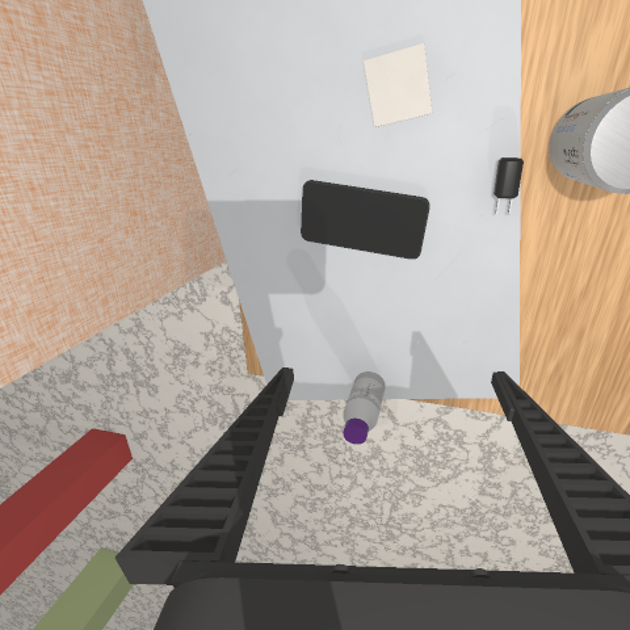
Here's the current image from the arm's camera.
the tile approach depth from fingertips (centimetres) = 29
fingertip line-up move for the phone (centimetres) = left: 2; up: 1
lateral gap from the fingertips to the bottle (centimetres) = left: 2
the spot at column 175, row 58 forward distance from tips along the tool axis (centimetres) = 34
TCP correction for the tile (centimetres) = right: 1; up: 14
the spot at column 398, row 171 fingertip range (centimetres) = 30
